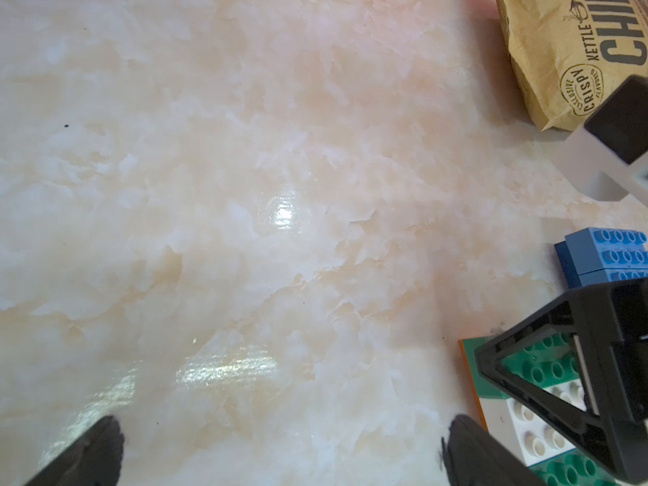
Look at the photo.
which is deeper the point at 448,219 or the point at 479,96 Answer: The point at 479,96, it's more distant.
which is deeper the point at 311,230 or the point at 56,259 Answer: The point at 311,230, it's more distant.
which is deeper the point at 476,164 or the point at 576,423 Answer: The point at 476,164, it's more distant.
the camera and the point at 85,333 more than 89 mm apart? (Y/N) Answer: Y
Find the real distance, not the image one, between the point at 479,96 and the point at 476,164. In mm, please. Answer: Somewhere around 85 mm.
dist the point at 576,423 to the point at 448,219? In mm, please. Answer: About 151 mm.
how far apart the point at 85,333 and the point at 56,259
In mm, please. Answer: About 39 mm.
